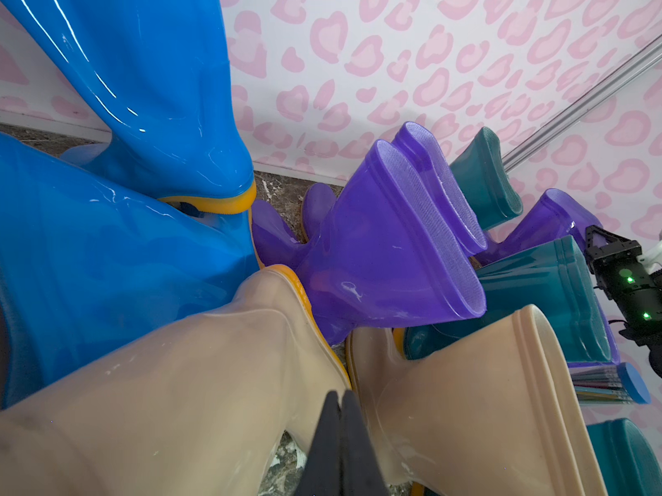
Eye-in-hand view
gripper-frame in-plane end effector move to the beige boot at pixel (474, 420): Right 125 millimeters / down 163 millimeters
fingertips to the beige boot at pixel (474, 420) along approach axis: 99 millimeters
